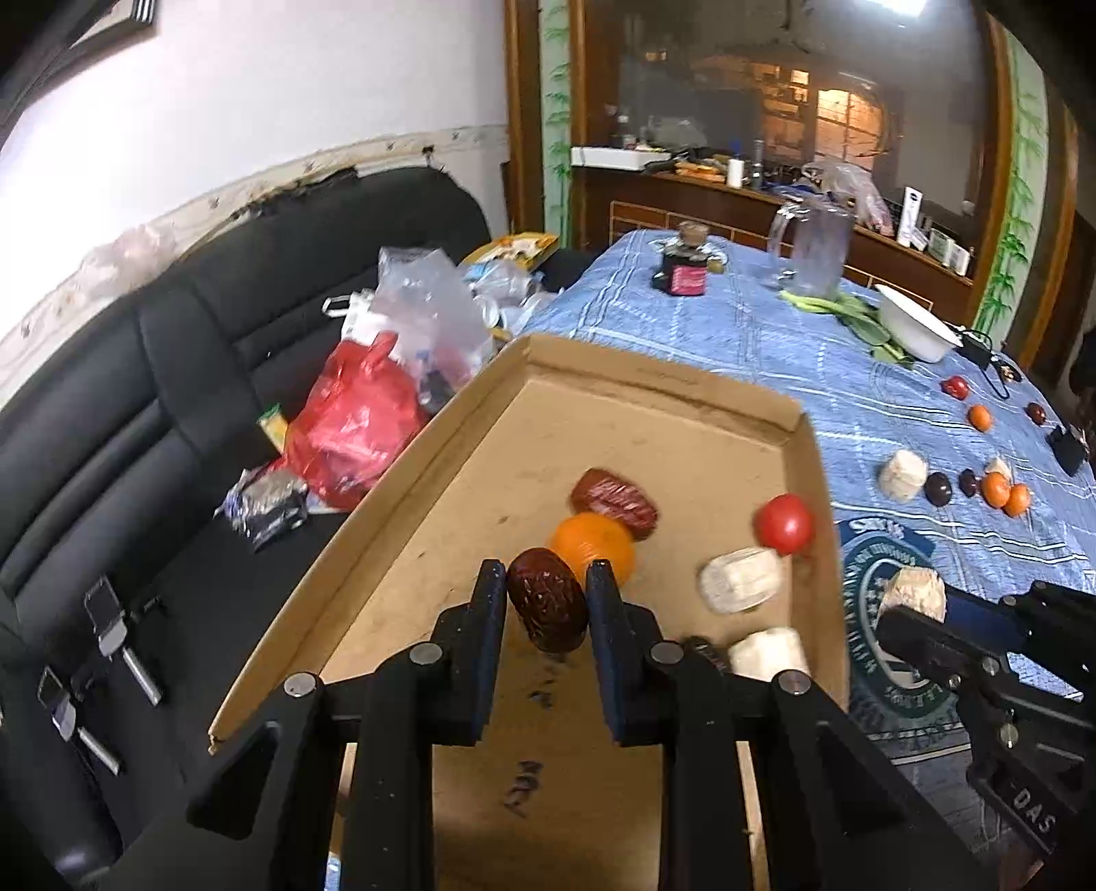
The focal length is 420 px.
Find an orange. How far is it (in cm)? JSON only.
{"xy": [588, 536], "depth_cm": 16.5}
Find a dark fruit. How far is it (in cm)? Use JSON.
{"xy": [546, 592], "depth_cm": 11.0}
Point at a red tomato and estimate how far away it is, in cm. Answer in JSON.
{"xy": [781, 524], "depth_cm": 18.6}
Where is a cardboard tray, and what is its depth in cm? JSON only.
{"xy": [485, 480], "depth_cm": 22.9}
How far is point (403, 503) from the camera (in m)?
0.19
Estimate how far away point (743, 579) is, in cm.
16.0
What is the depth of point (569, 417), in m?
0.27
